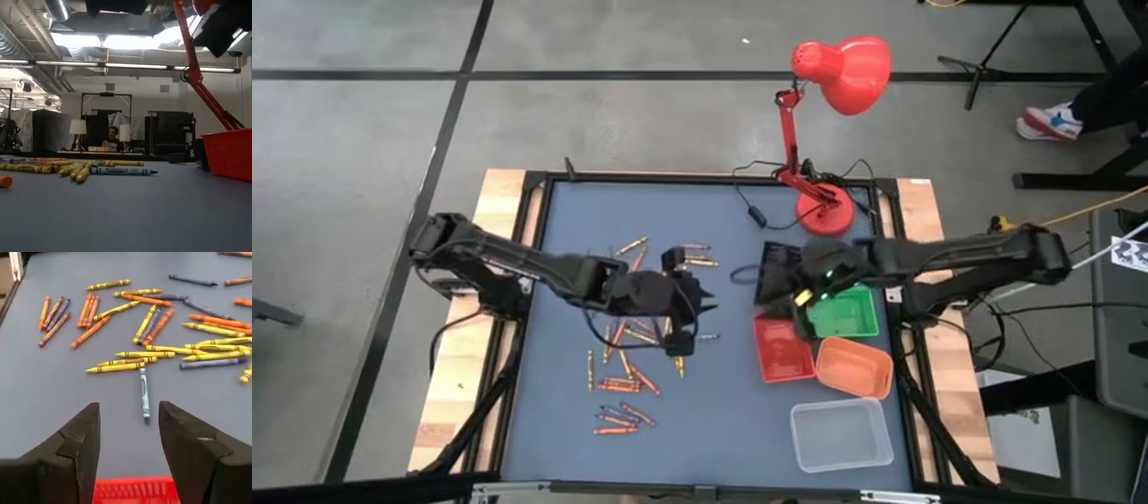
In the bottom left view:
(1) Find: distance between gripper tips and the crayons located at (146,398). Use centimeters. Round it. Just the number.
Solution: 22
